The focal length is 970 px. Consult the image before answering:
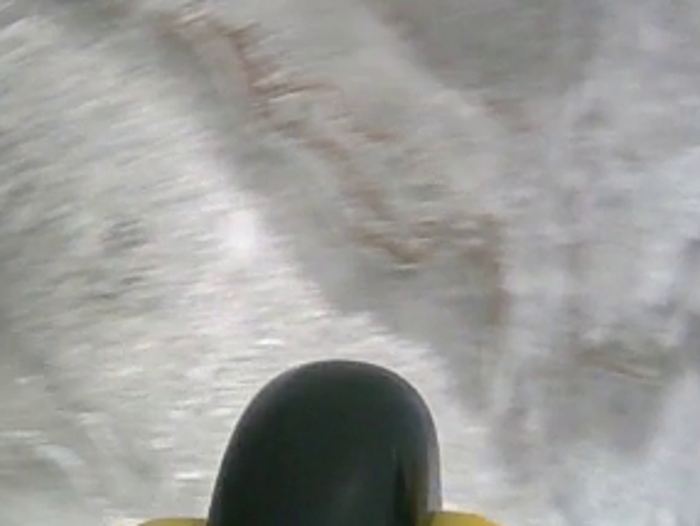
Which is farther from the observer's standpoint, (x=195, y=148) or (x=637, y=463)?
(x=637, y=463)

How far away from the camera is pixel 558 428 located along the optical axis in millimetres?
286

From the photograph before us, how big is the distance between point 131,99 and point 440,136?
0.10 metres

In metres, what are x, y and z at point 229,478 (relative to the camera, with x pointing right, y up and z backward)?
(-0.011, -0.019, -0.086)

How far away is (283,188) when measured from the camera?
0.19 metres

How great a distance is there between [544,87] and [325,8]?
10.1cm

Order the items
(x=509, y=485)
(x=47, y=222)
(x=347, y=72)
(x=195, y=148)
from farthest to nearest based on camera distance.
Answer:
(x=509, y=485) → (x=347, y=72) → (x=195, y=148) → (x=47, y=222)

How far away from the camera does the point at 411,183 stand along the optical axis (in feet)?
0.75

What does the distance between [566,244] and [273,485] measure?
0.22 m

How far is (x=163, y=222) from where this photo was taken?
167mm

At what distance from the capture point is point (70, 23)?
0.15 meters

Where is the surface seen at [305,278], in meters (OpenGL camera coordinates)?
(-0.009, -0.003, -0.197)

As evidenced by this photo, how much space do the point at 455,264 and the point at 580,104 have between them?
0.295 ft

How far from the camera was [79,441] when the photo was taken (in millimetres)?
153

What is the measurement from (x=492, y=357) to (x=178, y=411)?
11.0cm

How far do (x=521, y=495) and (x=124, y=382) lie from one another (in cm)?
14.4

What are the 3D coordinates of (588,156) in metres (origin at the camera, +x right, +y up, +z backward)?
(0.074, 0.034, -0.305)

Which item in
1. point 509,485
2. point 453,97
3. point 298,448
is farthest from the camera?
point 509,485

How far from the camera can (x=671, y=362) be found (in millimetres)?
360

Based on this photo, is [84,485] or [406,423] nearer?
[406,423]

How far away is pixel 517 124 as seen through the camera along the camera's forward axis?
0.27 m

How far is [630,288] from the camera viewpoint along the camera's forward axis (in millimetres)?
330
